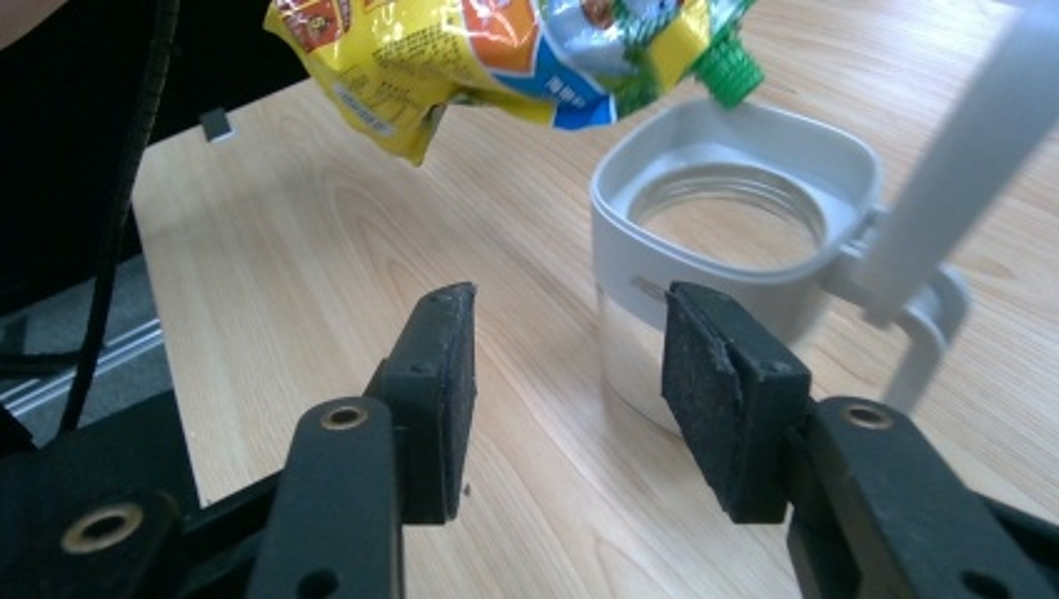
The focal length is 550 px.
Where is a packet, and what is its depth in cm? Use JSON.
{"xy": [563, 61], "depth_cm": 19.4}
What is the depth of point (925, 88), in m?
0.34
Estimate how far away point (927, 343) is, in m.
0.14
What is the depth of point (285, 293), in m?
0.31
